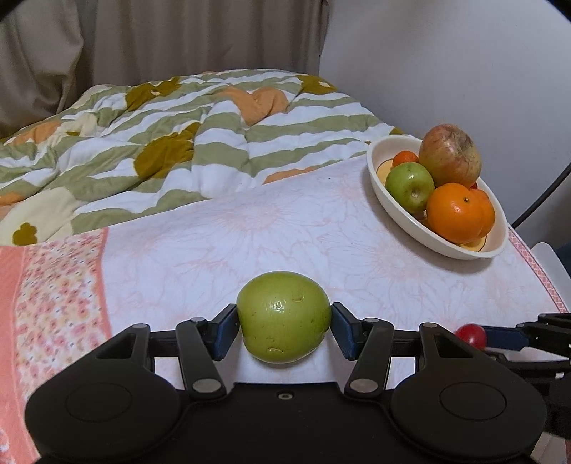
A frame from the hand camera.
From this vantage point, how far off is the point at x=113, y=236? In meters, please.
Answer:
0.224 meters
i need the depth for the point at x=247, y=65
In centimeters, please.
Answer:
110.3 centimeters
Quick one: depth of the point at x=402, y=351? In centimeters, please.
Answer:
10.1 centimeters
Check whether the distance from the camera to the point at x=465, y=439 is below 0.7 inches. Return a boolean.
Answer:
False
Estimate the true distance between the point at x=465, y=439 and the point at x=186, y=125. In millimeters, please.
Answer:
763 millimeters
